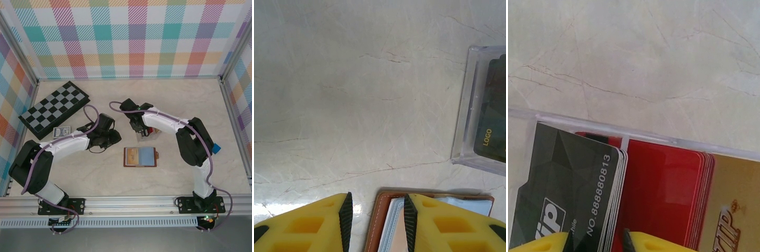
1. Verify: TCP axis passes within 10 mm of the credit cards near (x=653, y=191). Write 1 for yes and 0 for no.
0
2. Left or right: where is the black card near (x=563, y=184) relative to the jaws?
Left
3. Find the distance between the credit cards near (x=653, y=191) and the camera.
98 mm
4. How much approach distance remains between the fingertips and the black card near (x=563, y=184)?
14 mm
